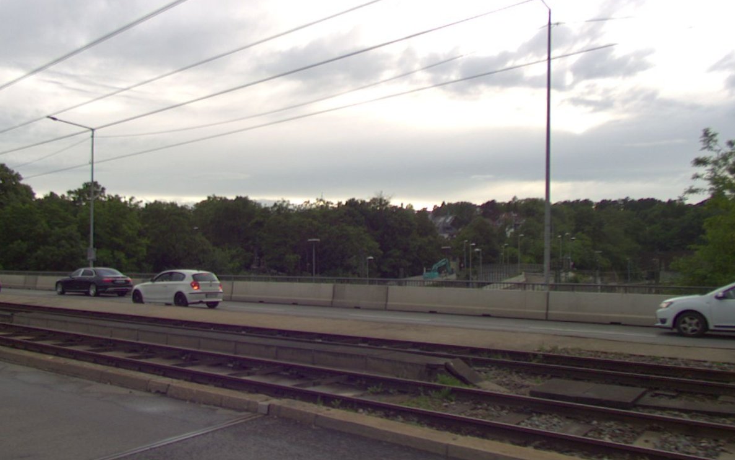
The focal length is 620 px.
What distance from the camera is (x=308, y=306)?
25.9 m

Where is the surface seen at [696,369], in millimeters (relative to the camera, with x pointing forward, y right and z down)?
(11178, 5488, 2305)

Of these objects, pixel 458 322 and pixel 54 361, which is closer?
pixel 54 361

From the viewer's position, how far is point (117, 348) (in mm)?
11548

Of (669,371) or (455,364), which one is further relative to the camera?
(669,371)

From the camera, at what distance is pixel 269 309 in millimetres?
27140

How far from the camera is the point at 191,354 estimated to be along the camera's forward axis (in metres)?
11.5

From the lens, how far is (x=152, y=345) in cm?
1218

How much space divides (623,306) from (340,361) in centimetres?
1261

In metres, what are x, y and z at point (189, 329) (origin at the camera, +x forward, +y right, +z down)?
(16.19, -4.82, 2.62)

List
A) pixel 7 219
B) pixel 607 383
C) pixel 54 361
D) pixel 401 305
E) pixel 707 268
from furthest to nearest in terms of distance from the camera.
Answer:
pixel 7 219 > pixel 401 305 > pixel 707 268 > pixel 54 361 > pixel 607 383

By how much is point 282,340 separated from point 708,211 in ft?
55.7

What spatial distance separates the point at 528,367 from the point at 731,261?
1284 centimetres

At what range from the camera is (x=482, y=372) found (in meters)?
10.0

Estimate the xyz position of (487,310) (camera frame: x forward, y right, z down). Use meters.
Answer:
(21.69, 3.98, 2.70)

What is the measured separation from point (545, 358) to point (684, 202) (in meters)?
13.7

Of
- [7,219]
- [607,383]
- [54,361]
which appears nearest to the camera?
[607,383]

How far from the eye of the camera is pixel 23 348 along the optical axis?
513 inches

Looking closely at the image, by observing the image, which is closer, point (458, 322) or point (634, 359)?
point (634, 359)

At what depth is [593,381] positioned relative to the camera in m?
9.16

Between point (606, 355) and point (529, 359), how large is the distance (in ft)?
6.71

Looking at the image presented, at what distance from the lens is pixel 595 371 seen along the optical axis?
34.8 ft

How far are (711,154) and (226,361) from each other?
62.5 feet
